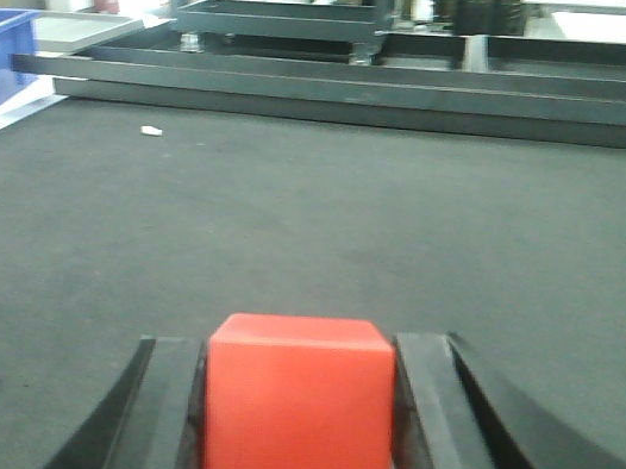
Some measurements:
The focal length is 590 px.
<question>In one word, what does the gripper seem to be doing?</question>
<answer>Holding</answer>
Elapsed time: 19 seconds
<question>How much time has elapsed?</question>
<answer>19 seconds</answer>
<question>Is the dark tabletop near (304, 223) nearer than 150 centimetres to the camera or not?</question>
<answer>yes</answer>
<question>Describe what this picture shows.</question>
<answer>A gripper holds a reddish-orange block above a dark, mostly empty surface, with dark rails and a bit of a blue container in the background.</answer>
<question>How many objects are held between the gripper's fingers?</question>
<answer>There is one object between the fingers.</answer>
